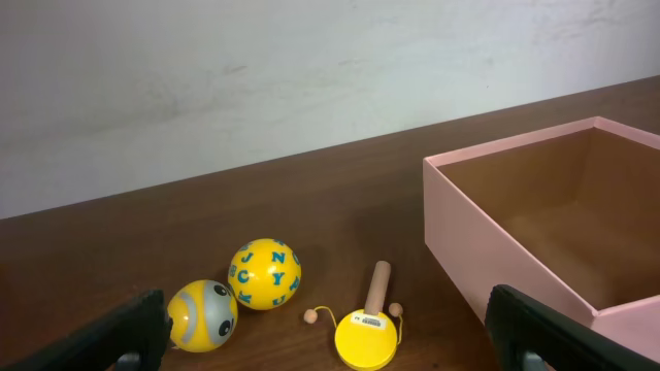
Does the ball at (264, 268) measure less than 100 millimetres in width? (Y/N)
Y

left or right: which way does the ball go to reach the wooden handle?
right

